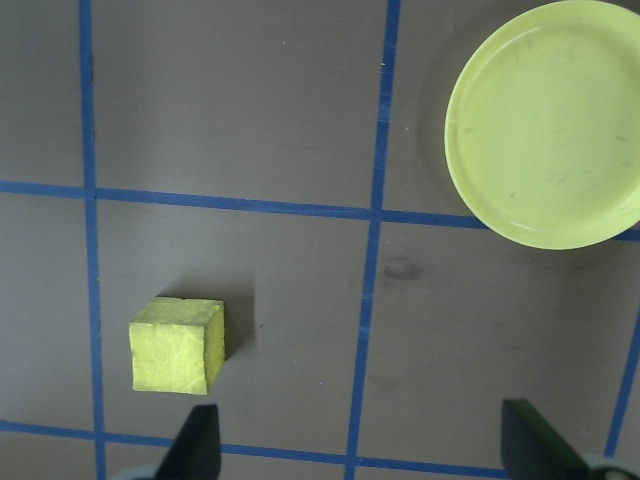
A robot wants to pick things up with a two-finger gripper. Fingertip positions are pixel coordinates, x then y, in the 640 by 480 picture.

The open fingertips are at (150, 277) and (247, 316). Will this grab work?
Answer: No

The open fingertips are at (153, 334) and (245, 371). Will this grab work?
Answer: No

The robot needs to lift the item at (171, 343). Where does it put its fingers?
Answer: [[135, 311], [228, 347]]

